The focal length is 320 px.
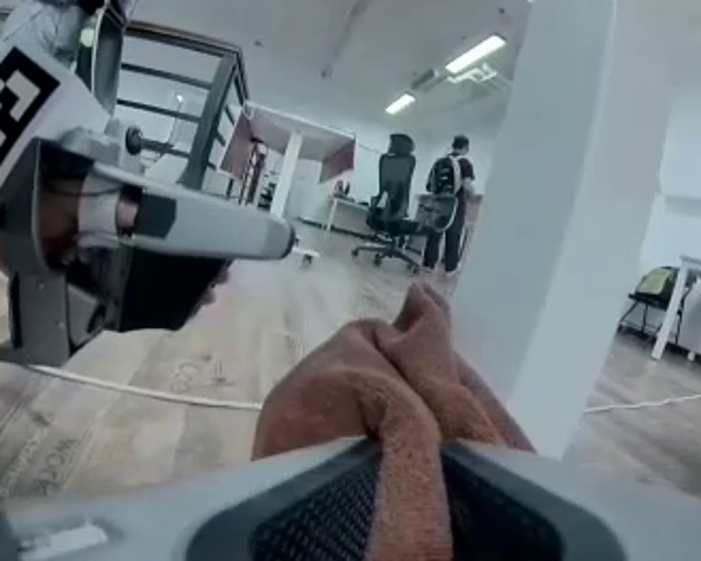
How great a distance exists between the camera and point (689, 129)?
1.84 metres

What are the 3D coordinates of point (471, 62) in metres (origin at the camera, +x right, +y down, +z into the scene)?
(1.508, -2.925, 3.608)

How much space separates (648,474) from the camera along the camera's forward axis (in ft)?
1.25

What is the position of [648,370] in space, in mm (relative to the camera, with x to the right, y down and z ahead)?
(1405, 440, 1110)

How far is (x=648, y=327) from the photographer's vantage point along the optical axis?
218.1 centimetres

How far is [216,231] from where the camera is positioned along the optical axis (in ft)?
0.51

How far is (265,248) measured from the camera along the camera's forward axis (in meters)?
0.17

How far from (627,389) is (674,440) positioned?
32.5 centimetres

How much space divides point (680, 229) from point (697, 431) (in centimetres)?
261.2

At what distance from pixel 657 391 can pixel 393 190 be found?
238.3 centimetres

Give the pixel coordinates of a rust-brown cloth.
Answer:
(390, 436)

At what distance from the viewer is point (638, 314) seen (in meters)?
2.29

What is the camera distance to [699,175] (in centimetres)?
176.8

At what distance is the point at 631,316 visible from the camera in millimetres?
2341

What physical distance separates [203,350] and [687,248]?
11.528ft

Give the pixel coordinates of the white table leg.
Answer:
(591, 135)

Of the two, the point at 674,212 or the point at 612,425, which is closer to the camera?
the point at 612,425
